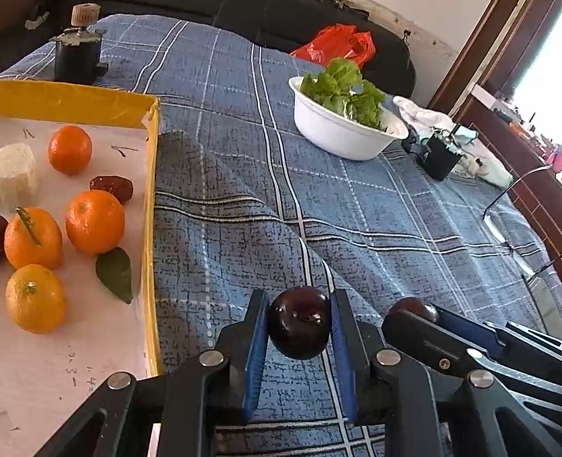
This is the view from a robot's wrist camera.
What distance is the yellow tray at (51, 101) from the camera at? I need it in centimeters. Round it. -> 19
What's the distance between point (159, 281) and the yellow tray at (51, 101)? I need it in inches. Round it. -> 7
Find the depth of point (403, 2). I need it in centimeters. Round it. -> 126
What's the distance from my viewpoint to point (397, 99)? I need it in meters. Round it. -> 0.55
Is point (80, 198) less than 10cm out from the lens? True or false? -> false
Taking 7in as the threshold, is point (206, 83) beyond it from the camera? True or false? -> true
